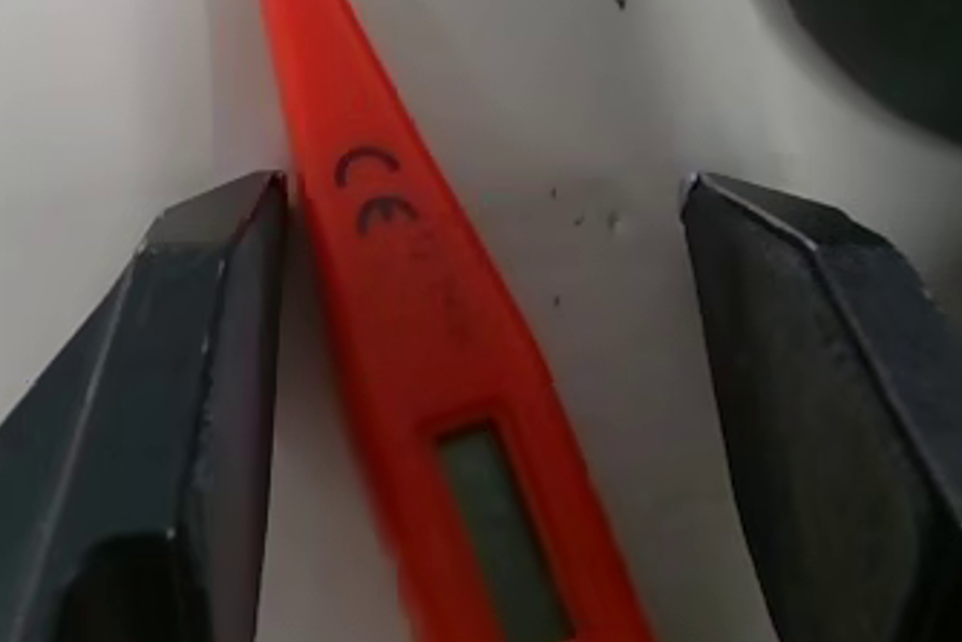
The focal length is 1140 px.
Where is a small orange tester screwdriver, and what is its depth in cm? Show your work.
Pixel: (444, 381)
Endpoints: (328, 338), (500, 270)
Span in the image = sqrt((500 - 328)^2 + (338 - 270)^2) = 185 px
Actual span ≈ 1.5 cm
Depth = focal length * actual span / span in the image = 1140 * 1.5 / 185 = 9.2 cm
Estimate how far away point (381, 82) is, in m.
0.099
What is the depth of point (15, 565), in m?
0.060
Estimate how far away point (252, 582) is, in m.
0.084
